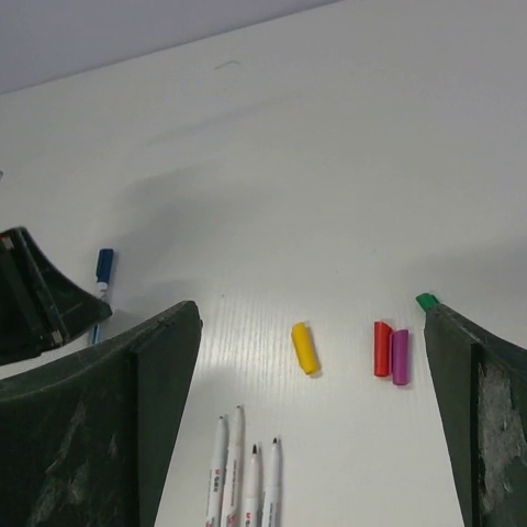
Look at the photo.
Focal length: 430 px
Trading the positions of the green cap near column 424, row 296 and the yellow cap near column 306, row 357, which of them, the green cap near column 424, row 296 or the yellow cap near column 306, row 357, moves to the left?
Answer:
the green cap
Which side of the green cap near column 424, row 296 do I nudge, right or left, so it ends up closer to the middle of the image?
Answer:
right
